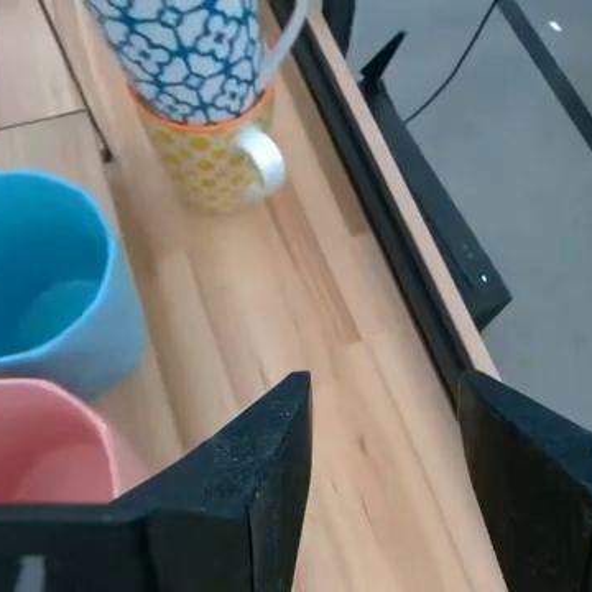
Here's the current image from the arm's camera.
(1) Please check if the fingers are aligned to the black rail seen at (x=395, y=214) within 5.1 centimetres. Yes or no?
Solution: Yes.
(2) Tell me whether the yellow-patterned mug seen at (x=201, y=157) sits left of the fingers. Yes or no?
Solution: Yes.
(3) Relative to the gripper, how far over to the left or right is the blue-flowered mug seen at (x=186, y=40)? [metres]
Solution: 0.082 metres left.
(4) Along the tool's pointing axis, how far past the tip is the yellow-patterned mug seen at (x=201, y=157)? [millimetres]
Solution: Roughly 229 millimetres.
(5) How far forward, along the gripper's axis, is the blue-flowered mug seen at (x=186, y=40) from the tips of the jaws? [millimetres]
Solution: Roughly 177 millimetres.
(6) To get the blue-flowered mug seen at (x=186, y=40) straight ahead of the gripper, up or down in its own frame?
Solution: Up.
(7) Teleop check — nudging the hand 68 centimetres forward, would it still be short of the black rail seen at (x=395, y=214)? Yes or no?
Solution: No.
